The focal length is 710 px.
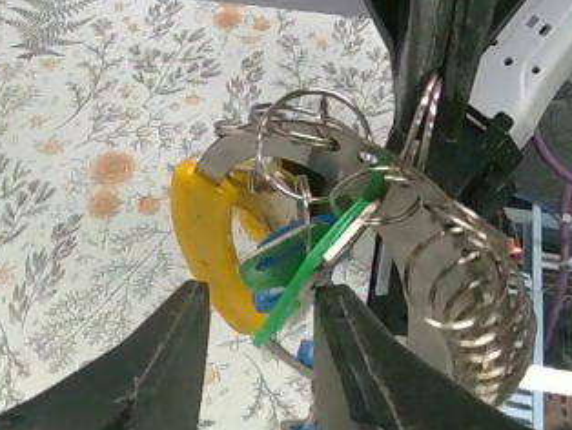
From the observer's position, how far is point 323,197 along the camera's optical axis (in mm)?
145

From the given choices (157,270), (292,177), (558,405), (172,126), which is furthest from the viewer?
(172,126)

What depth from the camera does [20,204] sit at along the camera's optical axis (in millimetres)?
615

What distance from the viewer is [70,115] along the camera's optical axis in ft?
2.217

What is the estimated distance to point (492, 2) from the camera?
131 mm

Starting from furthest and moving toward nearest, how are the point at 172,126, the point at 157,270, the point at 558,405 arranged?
1. the point at 172,126
2. the point at 157,270
3. the point at 558,405

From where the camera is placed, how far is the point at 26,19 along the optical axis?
759 millimetres

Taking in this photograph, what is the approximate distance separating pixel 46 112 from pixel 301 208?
23.14 inches

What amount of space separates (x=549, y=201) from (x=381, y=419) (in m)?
0.577

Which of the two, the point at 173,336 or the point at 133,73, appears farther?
the point at 133,73

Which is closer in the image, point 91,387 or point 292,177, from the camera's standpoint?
point 91,387

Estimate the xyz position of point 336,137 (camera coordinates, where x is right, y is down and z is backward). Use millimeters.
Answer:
(10, -16, -144)

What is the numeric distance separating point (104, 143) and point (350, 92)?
0.785 feet

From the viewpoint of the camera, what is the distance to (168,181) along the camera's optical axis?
62.8 centimetres

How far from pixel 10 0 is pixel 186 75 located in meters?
0.242

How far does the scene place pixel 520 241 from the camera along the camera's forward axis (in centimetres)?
60.3

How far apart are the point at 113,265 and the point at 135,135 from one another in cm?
14.0

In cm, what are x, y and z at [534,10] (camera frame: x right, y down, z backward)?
(16.2, -13.4, -46.2)

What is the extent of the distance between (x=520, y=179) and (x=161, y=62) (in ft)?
1.198

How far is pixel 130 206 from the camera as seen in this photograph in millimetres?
612

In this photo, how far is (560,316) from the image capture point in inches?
21.73

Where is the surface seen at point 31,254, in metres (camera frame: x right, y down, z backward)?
(-0.212, 0.032, -0.586)

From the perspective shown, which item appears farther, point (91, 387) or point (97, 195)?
point (97, 195)
